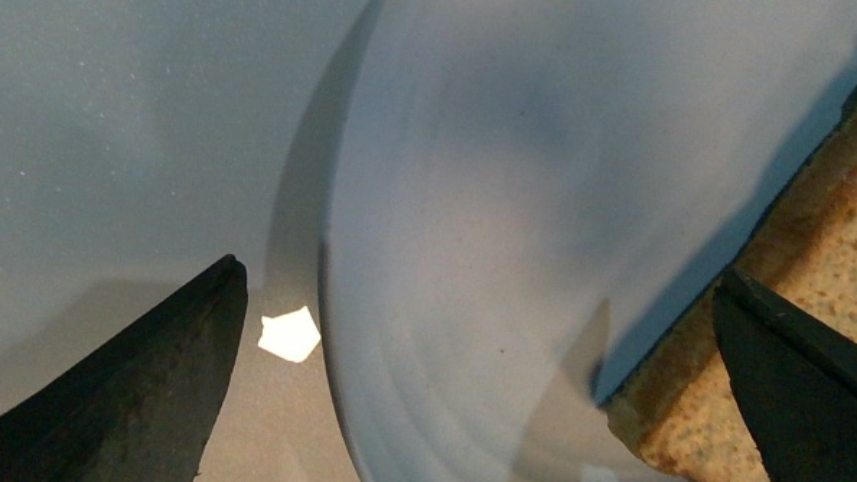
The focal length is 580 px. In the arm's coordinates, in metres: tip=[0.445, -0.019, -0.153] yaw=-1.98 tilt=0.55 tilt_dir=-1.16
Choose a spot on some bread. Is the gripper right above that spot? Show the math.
Bread: pixel (815, 247)
Where the gripper would land: (436, 258)
Offset right in the image: about 0.080 m
Offset up in the image: about 0.001 m
Image right, in the arm's axes = (cos(yaw), sin(yaw)) = (cos(-1.98), sin(-1.98)) = (-0.398, -0.917)
Image up, in the arm's axes = (-sin(yaw), cos(yaw)) = (0.917, -0.398)
Move = offset right * image right + offset up * image up = 0.080 * (-0.398, -0.917) + 0.001 * (0.917, -0.398) = (-0.031, -0.074) m
New position = tip + move = (0.445, -0.019) + (-0.031, -0.074) = (0.414, -0.093) m
Length of the move = sqrt((-0.031)^2 + (-0.074)^2) = 0.080 m
Lined up (within 0.02 m)? 0.080 >= 0.02, so no
